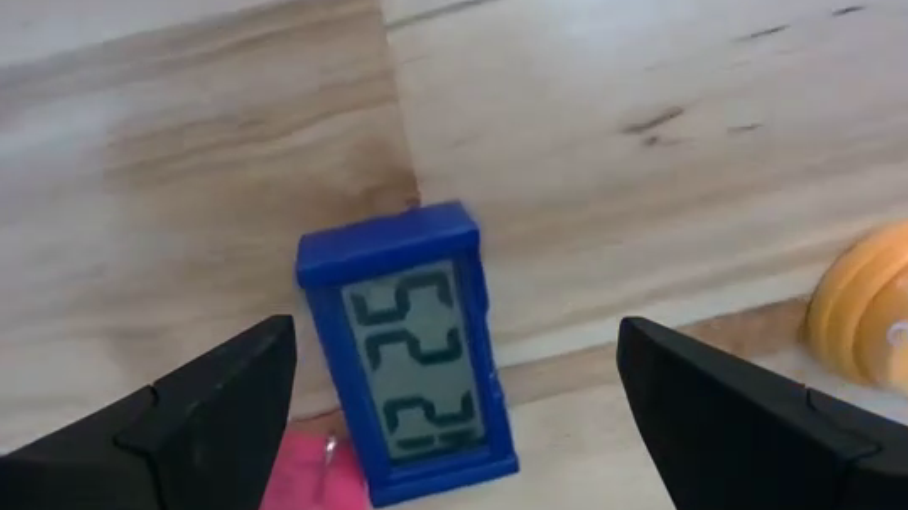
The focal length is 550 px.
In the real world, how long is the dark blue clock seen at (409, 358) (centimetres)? 6.1 cm
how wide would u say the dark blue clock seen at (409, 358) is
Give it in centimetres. 3.1 cm
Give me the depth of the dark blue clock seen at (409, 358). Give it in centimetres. 10.7 cm
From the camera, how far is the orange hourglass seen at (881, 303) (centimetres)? 12.0 cm
